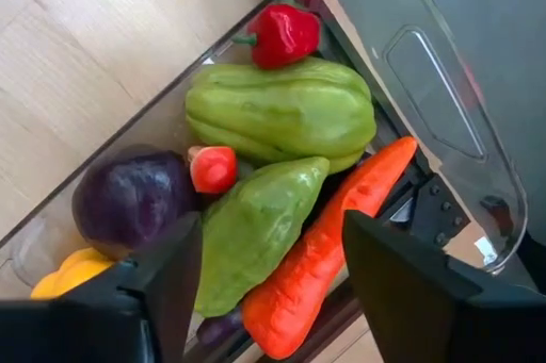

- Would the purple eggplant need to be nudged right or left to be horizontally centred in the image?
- Right
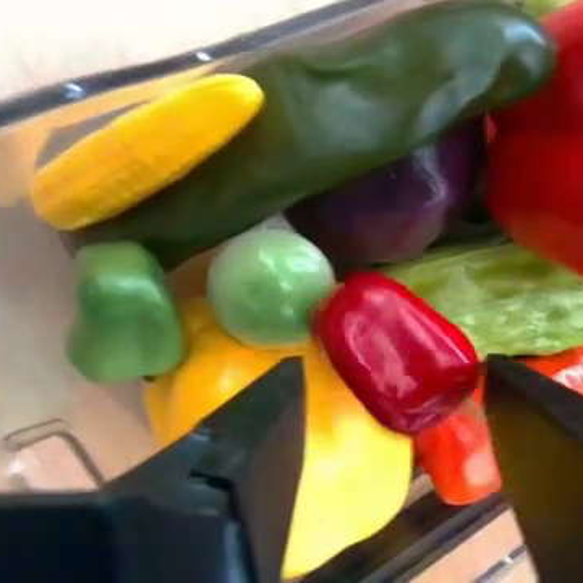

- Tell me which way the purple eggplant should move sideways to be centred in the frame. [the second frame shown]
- Left
